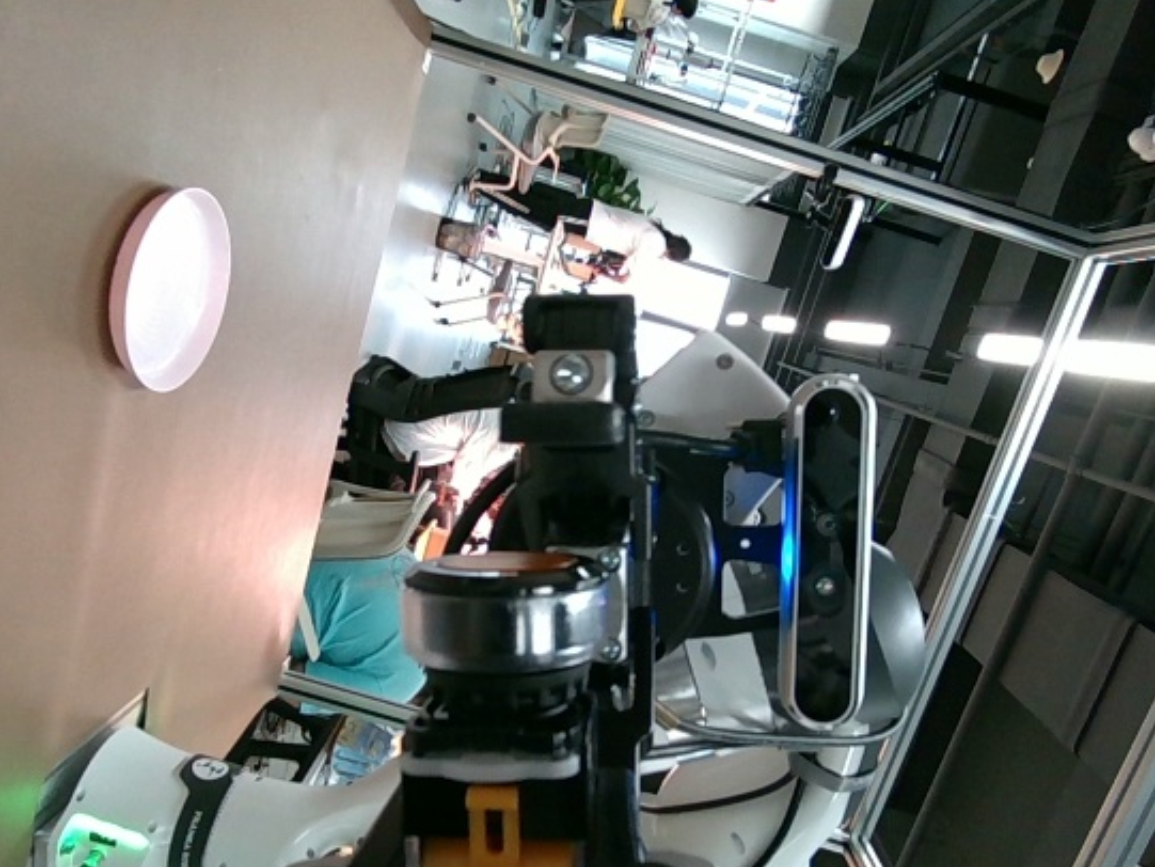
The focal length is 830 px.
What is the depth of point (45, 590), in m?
0.68
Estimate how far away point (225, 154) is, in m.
0.77
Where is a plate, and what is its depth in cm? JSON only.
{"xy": [171, 272], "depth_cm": 71.8}
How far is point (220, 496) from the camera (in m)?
0.99
